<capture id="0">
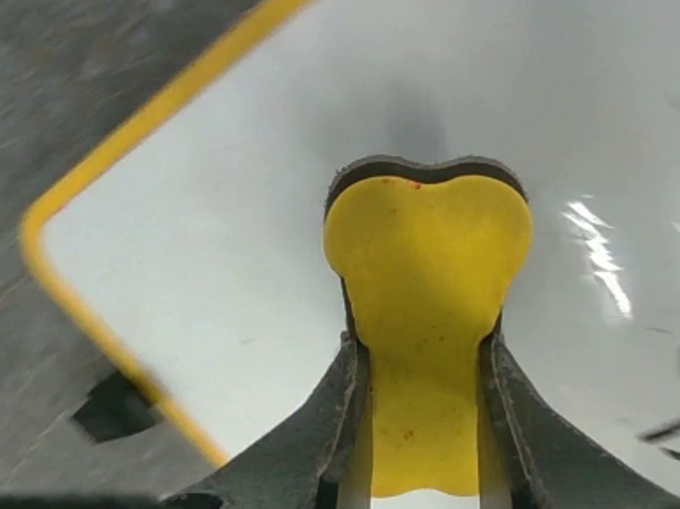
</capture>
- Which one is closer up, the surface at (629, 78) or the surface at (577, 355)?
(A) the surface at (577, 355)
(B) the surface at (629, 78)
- B
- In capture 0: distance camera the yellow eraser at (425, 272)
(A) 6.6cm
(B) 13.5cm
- B
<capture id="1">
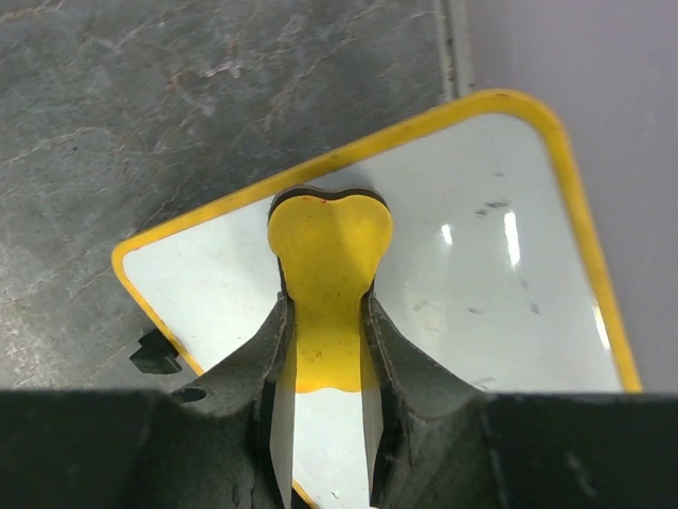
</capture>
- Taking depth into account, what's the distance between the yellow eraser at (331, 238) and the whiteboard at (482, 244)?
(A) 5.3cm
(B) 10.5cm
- A
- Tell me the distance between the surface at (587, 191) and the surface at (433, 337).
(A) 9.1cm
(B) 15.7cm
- B
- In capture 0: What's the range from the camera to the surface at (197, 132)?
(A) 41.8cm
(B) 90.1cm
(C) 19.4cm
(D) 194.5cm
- C
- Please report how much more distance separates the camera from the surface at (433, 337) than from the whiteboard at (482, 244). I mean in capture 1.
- 2.6cm
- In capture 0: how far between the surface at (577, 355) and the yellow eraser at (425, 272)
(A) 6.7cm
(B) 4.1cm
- A
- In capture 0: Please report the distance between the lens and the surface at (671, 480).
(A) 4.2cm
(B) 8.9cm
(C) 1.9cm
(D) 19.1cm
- D
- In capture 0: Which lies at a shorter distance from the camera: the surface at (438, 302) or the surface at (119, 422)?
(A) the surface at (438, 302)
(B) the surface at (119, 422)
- A
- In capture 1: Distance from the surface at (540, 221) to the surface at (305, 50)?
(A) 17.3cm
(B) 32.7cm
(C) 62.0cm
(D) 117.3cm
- A
